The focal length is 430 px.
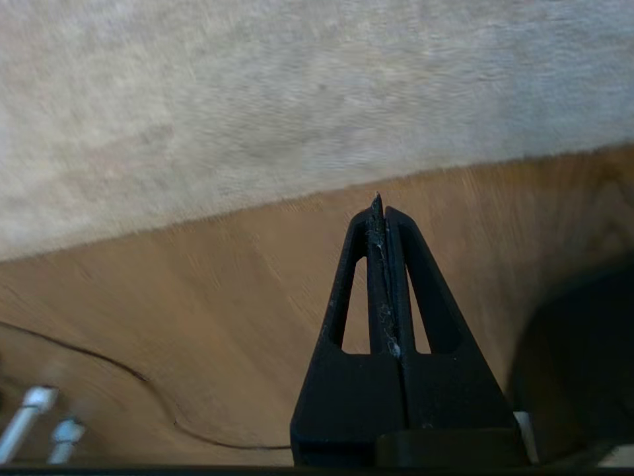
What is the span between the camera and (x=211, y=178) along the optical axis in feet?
1.560

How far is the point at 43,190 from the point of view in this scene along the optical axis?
20.69 inches

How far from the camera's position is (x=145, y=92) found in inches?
16.33

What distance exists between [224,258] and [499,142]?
0.368m

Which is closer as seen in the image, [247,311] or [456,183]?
[456,183]

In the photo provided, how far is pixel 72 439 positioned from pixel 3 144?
33.02 inches

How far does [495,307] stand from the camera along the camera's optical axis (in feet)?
1.881

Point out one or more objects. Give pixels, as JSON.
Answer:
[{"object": "thin dark cable", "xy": [89, 353]}]

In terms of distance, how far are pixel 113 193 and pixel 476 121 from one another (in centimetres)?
40.7

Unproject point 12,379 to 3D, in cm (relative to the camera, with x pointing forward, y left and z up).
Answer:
(93.5, 64.4, -29.9)

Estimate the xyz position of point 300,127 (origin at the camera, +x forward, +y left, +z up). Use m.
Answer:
(0.417, 0.016, 0.106)

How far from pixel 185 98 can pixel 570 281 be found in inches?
19.49

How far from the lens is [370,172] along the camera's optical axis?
0.439 m

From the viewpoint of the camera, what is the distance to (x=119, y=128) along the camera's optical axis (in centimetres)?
44.8

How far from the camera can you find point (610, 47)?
12.70 inches

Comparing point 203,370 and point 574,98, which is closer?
point 574,98

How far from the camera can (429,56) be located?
353mm

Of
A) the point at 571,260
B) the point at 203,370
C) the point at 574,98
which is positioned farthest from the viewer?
the point at 203,370
